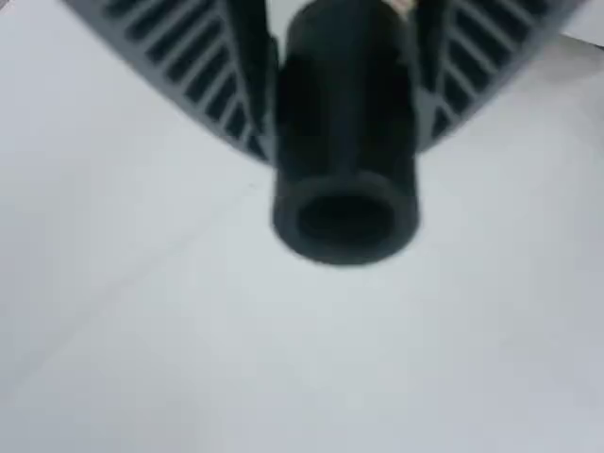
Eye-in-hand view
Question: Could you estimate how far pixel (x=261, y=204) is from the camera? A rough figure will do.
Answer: That's 24cm.

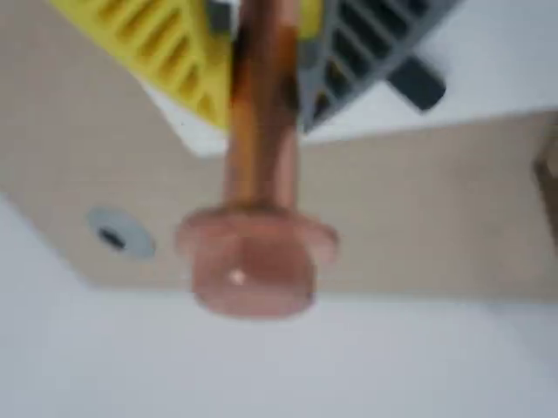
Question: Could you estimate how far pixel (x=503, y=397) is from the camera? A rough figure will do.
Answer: That's 32cm.

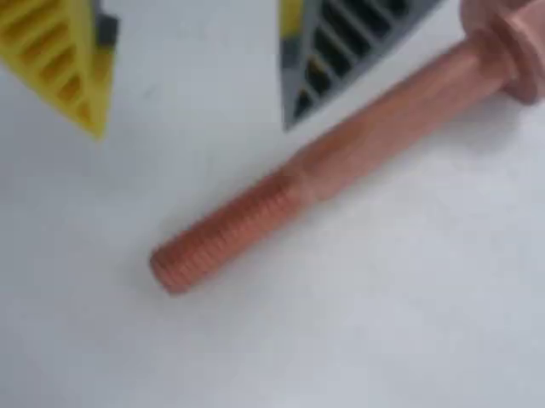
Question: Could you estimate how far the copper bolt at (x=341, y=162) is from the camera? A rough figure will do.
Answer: That's 14cm.

